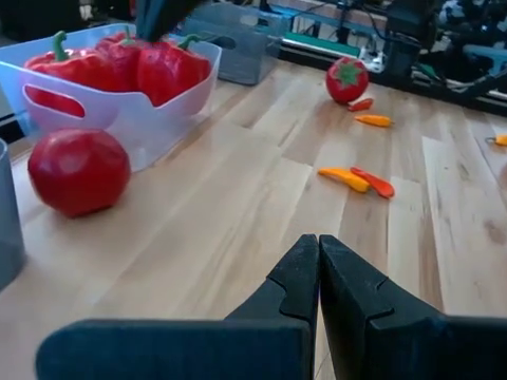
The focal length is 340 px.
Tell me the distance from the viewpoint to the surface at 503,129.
0.551 metres
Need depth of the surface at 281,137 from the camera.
0.422 metres
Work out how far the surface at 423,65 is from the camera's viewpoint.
0.673 metres
